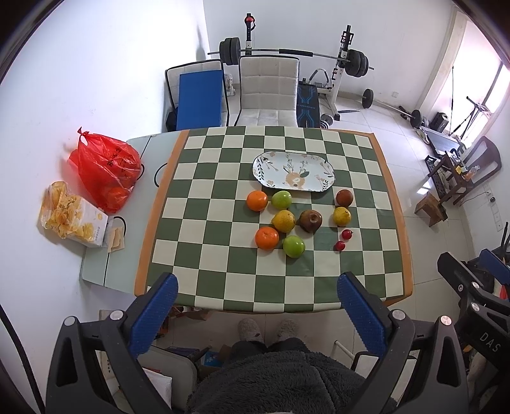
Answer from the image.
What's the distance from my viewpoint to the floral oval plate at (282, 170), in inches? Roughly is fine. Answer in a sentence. In this image, the depth of the floral oval plate at (282, 170) is roughly 25 inches.
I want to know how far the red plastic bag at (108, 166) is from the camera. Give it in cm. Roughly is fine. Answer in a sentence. The estimated depth of the red plastic bag at (108, 166) from the camera is 49 centimeters.
